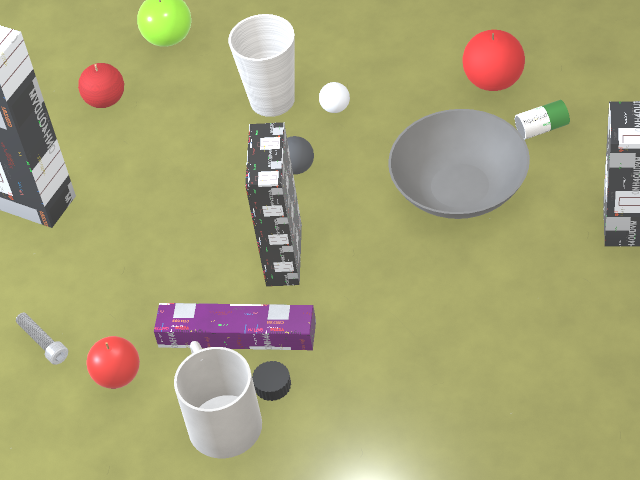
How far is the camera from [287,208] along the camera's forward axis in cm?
181.7

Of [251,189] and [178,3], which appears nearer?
[251,189]

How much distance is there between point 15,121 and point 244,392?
1.419ft

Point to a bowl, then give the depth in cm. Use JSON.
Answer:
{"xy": [459, 163], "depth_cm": 200.1}

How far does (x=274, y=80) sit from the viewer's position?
2.030 metres

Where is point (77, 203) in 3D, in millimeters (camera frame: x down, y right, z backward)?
(-46, -307, -2028)

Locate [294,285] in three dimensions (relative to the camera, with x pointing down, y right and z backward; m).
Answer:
(0.054, -0.030, -1.911)

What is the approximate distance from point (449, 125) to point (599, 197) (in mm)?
207

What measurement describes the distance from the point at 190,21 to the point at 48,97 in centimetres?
21.7

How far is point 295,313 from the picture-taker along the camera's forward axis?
1.843 meters

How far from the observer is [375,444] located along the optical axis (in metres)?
1.760

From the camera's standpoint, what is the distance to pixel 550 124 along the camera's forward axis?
6.574 feet

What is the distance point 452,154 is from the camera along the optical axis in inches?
79.00

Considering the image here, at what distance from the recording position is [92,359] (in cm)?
181.1

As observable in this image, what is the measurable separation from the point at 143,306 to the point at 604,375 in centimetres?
54.7

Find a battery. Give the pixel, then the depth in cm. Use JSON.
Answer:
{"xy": [542, 119], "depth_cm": 199.9}

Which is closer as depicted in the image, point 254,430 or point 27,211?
point 254,430

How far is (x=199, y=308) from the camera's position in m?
1.861

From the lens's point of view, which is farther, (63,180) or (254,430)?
(63,180)
